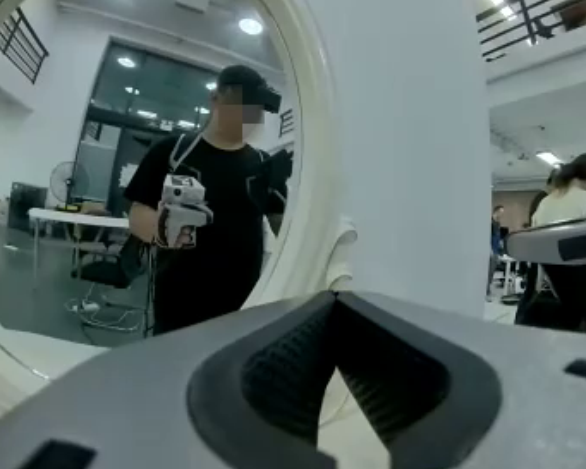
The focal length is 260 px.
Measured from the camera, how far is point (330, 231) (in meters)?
0.331

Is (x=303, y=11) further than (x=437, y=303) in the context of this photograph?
No

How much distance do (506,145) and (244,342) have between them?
4.722 m

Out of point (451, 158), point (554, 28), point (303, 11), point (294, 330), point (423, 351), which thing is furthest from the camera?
point (554, 28)

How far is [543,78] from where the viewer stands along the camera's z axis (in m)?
1.474

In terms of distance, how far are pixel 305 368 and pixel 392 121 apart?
43.3 centimetres

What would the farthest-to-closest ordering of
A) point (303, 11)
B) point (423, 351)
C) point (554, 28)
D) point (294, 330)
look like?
point (554, 28)
point (303, 11)
point (294, 330)
point (423, 351)

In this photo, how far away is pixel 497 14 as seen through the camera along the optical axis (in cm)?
178.1

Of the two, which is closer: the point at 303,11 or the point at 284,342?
the point at 284,342

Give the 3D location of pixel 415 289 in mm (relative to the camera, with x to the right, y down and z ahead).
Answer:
(230, 114, 477)

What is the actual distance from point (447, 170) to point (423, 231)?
0.508 feet

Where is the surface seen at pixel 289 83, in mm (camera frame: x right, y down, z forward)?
(-9, -201, 308)

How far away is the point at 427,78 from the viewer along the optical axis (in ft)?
1.439

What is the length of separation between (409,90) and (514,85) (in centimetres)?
267.9

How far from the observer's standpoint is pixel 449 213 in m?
0.507

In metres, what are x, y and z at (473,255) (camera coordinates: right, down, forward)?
(0.446, 0.072, 0.572)

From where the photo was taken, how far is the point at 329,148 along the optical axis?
318mm

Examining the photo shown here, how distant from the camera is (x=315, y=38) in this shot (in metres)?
0.278

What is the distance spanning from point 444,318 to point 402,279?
1.336ft

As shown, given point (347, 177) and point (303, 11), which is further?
point (347, 177)

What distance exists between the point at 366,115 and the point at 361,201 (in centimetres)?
14.5

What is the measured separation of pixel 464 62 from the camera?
0.507m

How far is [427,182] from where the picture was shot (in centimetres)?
46.3
